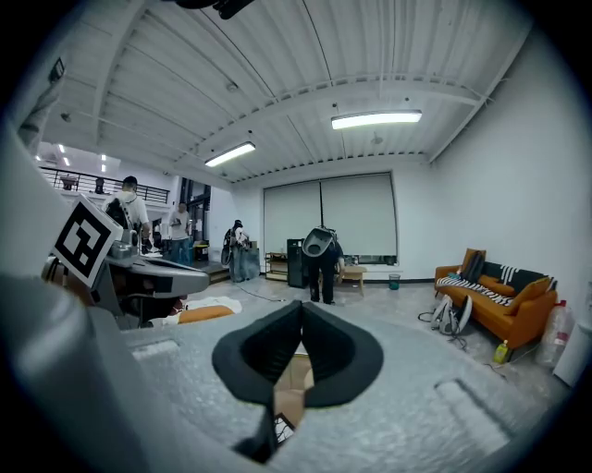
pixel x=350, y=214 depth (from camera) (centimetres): 341.2
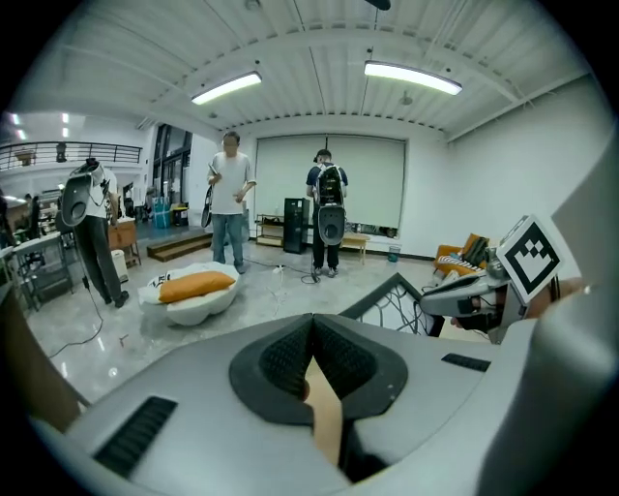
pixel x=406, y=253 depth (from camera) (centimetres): 314.9
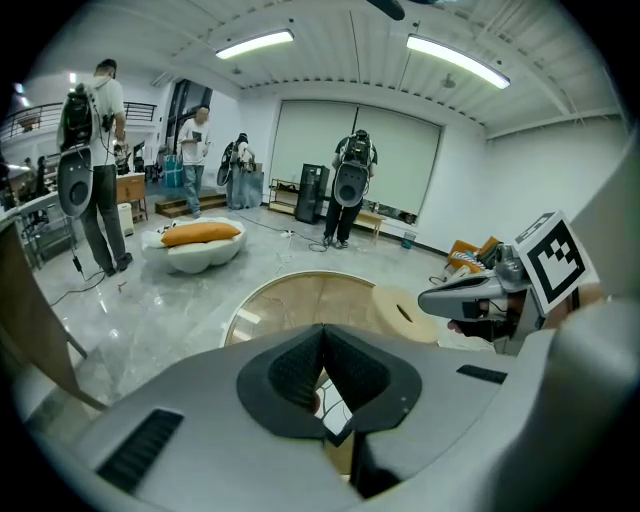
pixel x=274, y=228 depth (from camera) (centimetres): 231.4
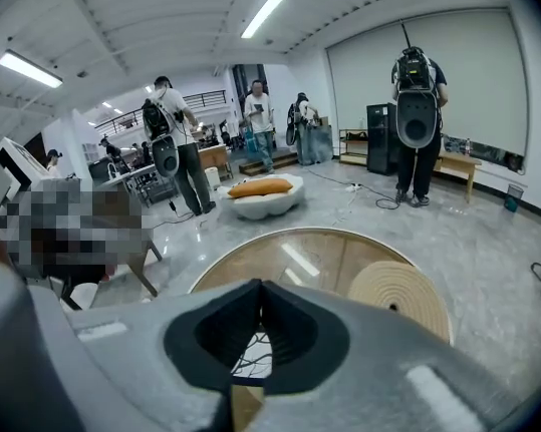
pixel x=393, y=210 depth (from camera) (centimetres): 129.9
